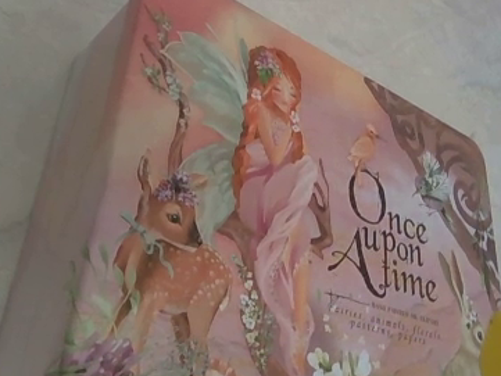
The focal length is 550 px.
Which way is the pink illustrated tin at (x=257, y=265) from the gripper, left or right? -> Right.
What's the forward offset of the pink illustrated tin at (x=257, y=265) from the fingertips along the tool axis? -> Around 9.8 centimetres.
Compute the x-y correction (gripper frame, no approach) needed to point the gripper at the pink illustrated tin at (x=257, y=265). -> Right by 2.0 centimetres; down by 6.5 centimetres.
